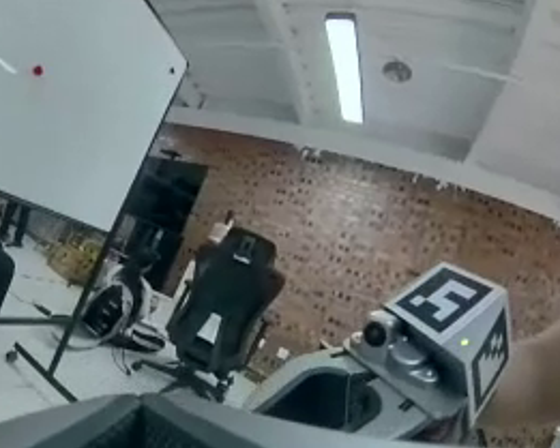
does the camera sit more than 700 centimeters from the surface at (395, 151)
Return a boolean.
False
